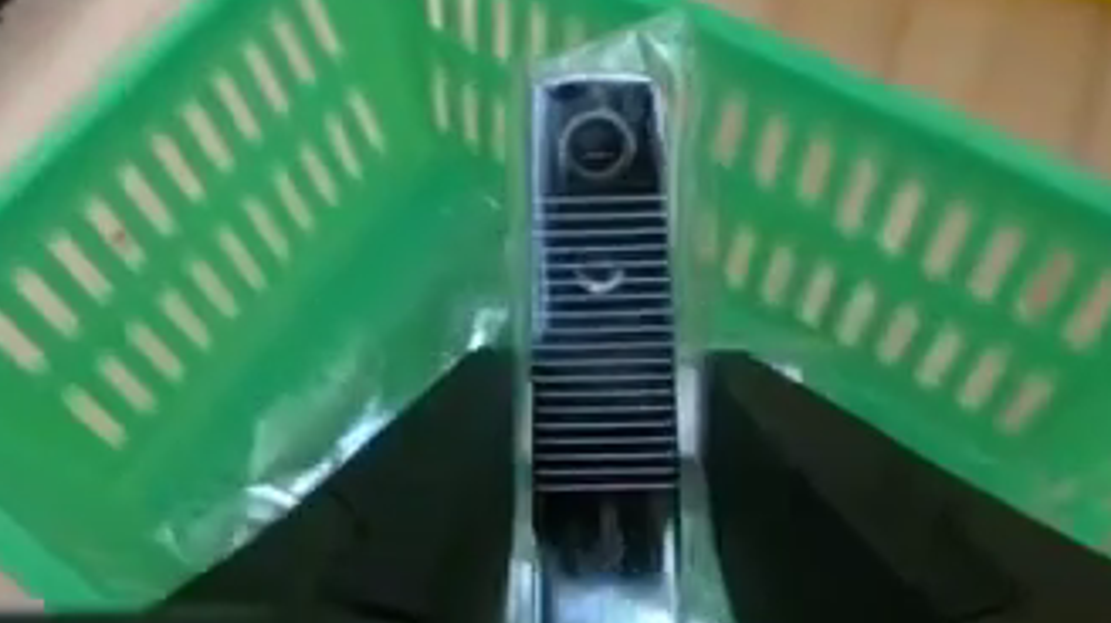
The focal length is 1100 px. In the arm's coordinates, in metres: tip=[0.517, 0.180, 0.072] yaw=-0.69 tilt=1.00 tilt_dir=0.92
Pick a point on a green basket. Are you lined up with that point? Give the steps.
Green basket: pixel (204, 326)
Going straight down, the gripper lands at: (615, 407)
Gap right in the image: about -0.066 m
Gap up in the image: about 0.045 m
Image right, in the arm's axes = (cos(yaw), sin(yaw)) = (cos(-0.69), sin(-0.69)) = (0.771, -0.637)
Image up, in the arm's axes = (-sin(yaw), cos(yaw)) = (0.637, 0.771)
Move = gap right * image right + gap up * image up = -0.066 * (0.771, -0.637) + 0.045 * (0.637, 0.771) = (-0.022, 0.077) m
New position = tip + move = (0.517, 0.180) + (-0.022, 0.077) = (0.495, 0.257) m
Length of the move = sqrt((-0.022)^2 + 0.077^2) = 0.080 m
Lined up (within 0.02 m)? 0.080 >= 0.02, so no
